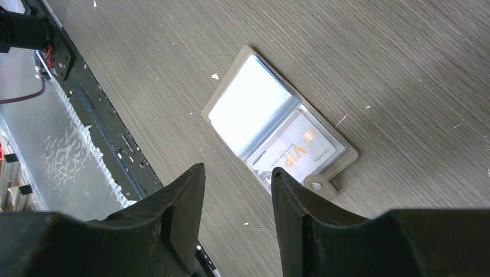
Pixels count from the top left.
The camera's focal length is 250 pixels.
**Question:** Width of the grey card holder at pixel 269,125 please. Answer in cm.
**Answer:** approximately 9.8 centimetres

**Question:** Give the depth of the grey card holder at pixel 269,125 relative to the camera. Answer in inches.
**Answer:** approximately 10.2 inches

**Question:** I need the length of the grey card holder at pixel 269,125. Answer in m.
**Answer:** approximately 0.171 metres

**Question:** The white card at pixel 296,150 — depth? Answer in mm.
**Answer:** approximately 246 millimetres

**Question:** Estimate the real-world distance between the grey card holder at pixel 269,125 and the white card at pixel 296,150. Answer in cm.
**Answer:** approximately 3.8 centimetres

